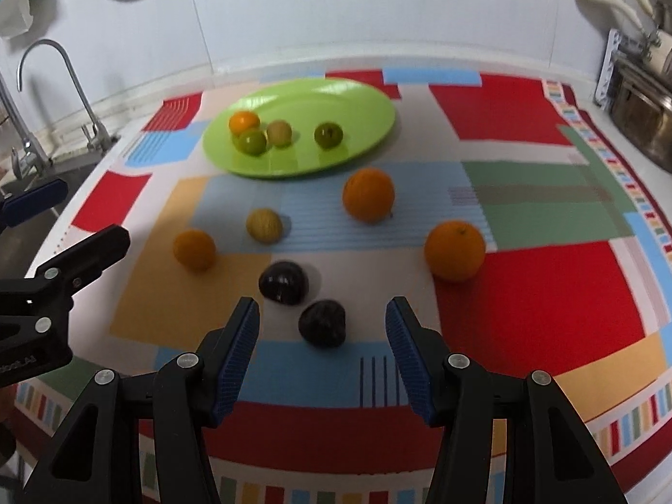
Tell me the width of the small yellow fruit at (263, 225) in the real world. (in mm) No need to be exact.
Answer:
roughly 27 millimeters
The small yellow fruit at (263, 225) is how far from the camera? (in mm) No need to be exact.
Answer:
roughly 210 millimeters
Depth to the orange fruit at (456, 247), please. (in mm) No need to be exact.
Answer:
roughly 165 millimeters
Checking: how far is the lime-green oval plate at (308, 103) from the small yellow fruit at (263, 225)? (in mm) No need to be exact.
Answer:
roughly 222 millimeters
